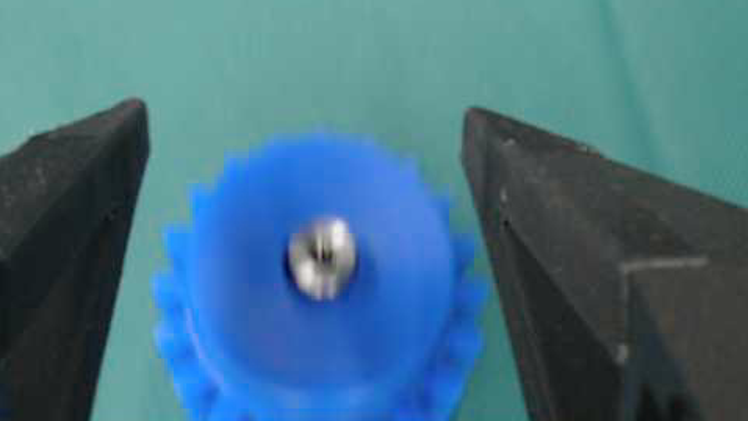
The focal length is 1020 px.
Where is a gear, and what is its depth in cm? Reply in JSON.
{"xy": [320, 332], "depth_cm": 17.5}
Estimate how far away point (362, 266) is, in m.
0.181
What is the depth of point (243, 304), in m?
0.177
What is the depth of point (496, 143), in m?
0.145
